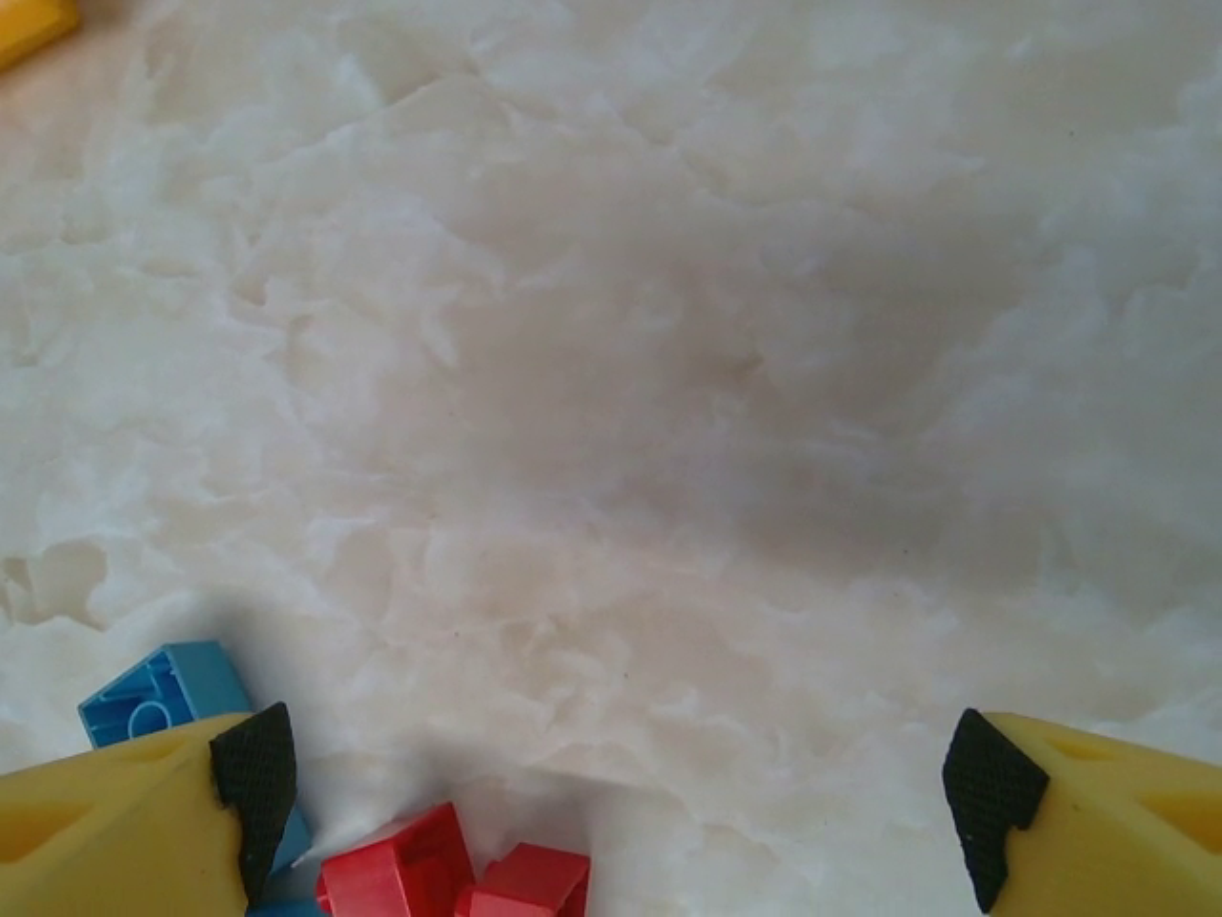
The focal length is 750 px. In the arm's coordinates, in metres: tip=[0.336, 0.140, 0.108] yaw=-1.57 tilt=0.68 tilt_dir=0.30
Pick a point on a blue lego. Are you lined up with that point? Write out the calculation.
Blue lego: at (163, 698)
Going straight down, the gripper lands at: (704, 683)
Gap right in the image ≈ -0.139 m
Gap up in the image ≈ -0.005 m
Image right, in the arm's axes = (cos(yaw), sin(yaw)) = (cos(-1.57), sin(-1.57)) = (0.001, -1.000)
Image up, in the arm's axes = (-sin(yaw), cos(yaw)) = (1.000, 0.001)
Move = gap right * image right + gap up * image up = -0.139 * (0.001, -1.000) + (-0.005) * (1.000, 0.001) = (-0.005, 0.139) m
Target = tip + move = (0.336, 0.140) + (-0.005, 0.139) = (0.331, 0.279) m
Distance to move = sqrt((-0.005)^2 + 0.139^2) = 0.139 m
Lined up (within 0.02 m)? 0.139 >= 0.02, so no
